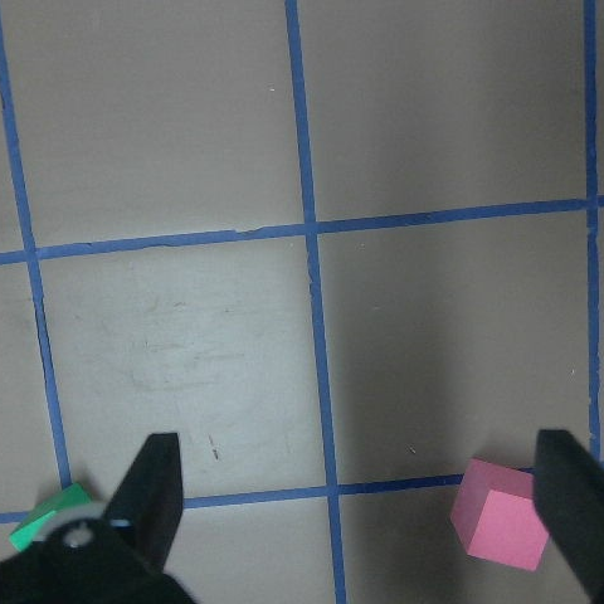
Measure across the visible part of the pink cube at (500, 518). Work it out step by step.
Actual span ≈ 8.0 cm
Opposite edges: (490, 559), (514, 469)
Span in the image = sqrt((514 - 490)^2 + (559 - 469)^2) = 93 px
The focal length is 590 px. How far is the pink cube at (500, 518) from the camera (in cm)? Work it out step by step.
Depth = focal length * actual span / span in the image = 590 * 8.0 / 93 = 50.8 cm
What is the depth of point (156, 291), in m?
0.51
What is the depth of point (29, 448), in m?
0.54
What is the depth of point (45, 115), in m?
0.49
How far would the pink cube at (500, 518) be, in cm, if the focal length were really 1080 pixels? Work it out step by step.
Depth = focal length * actual span / span in the image = 1080 * 8.0 / 93 = 92.9 cm
